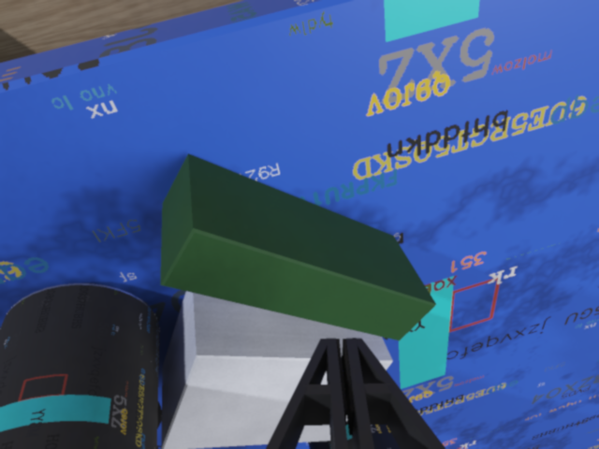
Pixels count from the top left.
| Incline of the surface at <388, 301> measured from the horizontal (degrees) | 0 |
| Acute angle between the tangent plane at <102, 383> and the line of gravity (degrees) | 0 |
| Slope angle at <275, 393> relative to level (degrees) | 0 |
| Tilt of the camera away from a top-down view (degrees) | 41 |
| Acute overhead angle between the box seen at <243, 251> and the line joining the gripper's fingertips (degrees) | 34 |
